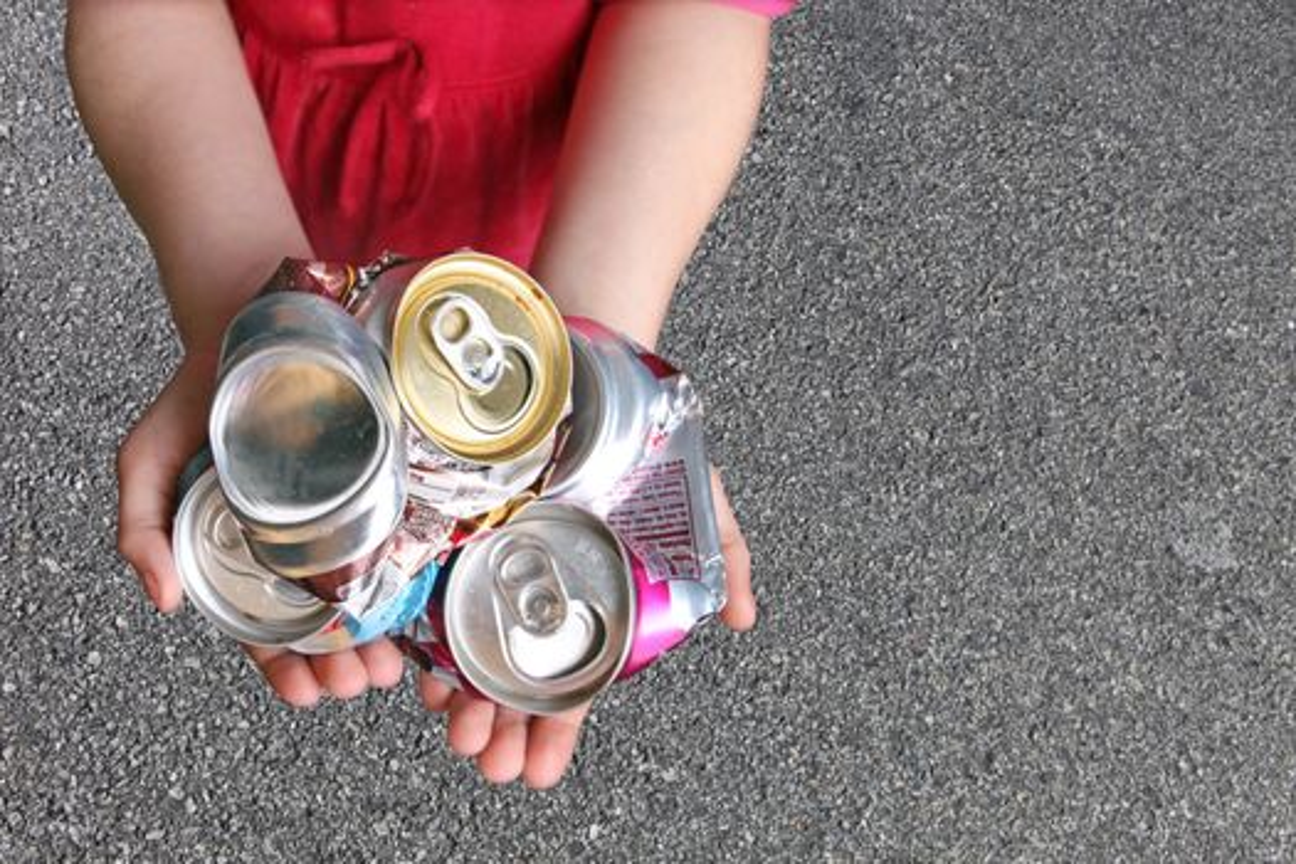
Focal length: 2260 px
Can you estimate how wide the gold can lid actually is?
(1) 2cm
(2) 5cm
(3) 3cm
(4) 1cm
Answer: 2
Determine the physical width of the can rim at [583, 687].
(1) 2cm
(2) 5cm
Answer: 2
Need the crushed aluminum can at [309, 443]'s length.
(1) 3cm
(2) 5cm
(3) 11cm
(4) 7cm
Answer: 4
